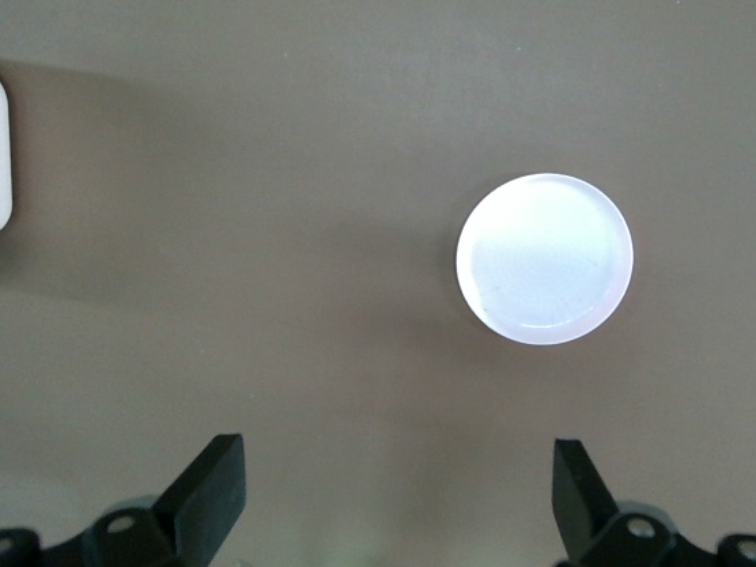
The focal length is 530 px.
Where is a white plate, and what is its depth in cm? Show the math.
Pixel: (545, 256)
Edge pixels: (457, 259), (632, 259)
Apparent span = 632 - 457 = 175 px
True span ≈ 18.6 cm
Depth = focal length * true span / apparent span = 530 * 18.6 / 175 = 56.3 cm
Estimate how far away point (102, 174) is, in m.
0.585
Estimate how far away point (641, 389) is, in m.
0.599
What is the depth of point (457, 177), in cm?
56.3
